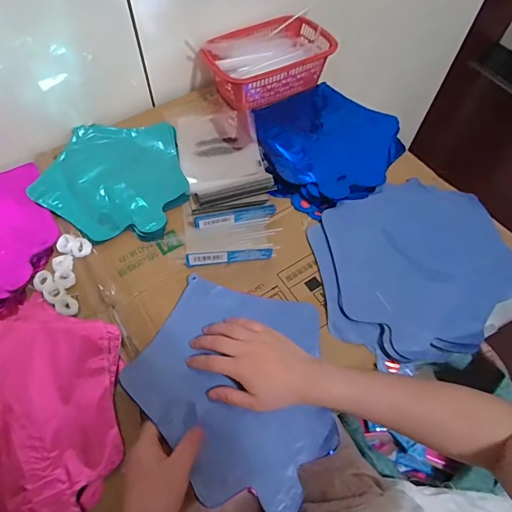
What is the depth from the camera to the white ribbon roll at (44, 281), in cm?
48.8
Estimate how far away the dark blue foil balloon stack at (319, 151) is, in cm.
59.9
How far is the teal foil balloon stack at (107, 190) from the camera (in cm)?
57.3
